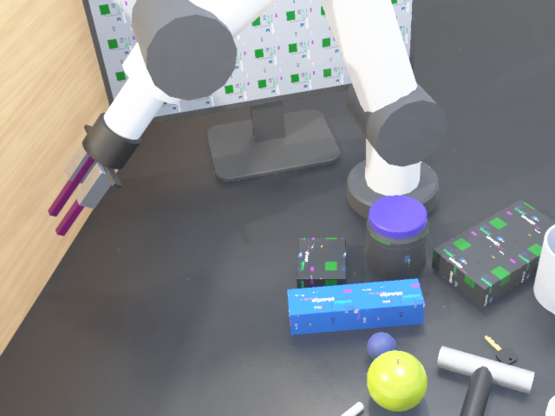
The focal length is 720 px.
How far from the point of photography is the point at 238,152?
126.4 cm

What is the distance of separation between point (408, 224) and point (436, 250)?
0.247 feet

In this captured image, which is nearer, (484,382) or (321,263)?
(484,382)

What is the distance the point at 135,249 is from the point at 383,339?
1.383 ft

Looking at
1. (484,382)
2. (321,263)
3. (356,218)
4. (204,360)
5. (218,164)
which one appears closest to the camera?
(484,382)

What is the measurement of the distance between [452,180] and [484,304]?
27.6 centimetres

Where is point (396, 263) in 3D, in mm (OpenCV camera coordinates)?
(162, 76, 983)

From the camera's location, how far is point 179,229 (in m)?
1.13

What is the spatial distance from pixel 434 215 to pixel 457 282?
15.5 cm

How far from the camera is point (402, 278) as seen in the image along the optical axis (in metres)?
1.00

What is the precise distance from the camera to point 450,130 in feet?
4.22

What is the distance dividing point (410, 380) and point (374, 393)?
0.151 ft

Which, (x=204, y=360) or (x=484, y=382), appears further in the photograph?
(x=204, y=360)

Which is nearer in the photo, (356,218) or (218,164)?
(356,218)

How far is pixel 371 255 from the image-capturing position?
100.3cm

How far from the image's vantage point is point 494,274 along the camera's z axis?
960mm

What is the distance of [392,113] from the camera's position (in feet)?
3.22

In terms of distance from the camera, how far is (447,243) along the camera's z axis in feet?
3.32

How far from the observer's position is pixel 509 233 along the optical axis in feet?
3.34

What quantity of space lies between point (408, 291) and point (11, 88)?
1.904 ft

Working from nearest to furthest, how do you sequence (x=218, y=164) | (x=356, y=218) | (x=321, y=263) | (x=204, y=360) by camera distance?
(x=204, y=360)
(x=321, y=263)
(x=356, y=218)
(x=218, y=164)

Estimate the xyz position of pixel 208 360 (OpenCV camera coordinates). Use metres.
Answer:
(-0.089, 0.196, 0.931)

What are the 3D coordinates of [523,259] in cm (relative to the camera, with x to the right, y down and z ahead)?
(33.3, 7.0, 97.7)
